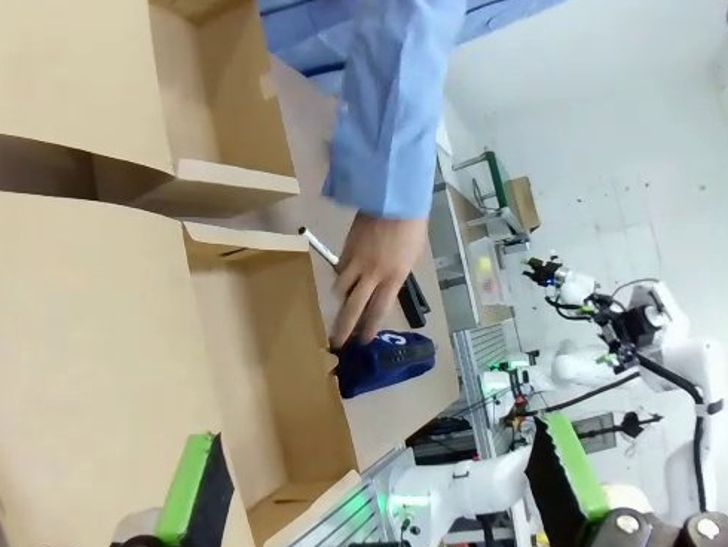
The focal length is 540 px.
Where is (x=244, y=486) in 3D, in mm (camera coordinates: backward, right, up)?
(-462, -110, -196)

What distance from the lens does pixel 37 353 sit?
19.8cm

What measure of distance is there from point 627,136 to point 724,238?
0.950 m

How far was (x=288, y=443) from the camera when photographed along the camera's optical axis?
528 millimetres

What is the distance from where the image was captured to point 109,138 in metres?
0.289

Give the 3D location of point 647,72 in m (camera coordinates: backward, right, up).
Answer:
(-3.122, 1.905, 1.374)

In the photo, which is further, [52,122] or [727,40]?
[727,40]

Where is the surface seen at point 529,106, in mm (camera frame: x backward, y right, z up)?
(-3523, 1152, 1170)

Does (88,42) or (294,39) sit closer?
(88,42)

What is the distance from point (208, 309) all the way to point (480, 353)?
1870 millimetres

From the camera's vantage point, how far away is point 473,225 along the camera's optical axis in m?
2.388

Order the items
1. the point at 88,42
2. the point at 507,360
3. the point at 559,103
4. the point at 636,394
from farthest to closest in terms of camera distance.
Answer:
the point at 559,103 → the point at 636,394 → the point at 507,360 → the point at 88,42

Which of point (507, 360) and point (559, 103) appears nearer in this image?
point (507, 360)

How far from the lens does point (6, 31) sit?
0.209 m

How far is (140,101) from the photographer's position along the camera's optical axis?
0.328 m

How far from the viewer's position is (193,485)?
0.111 m

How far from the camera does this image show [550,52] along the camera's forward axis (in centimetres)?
292.8

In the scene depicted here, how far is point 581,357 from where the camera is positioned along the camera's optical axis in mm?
2116

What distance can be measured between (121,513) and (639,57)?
3658 millimetres

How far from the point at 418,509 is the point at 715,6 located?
3174 millimetres

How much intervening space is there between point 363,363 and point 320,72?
48.0 centimetres

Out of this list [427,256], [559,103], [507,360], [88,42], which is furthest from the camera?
[559,103]

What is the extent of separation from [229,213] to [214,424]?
254 mm
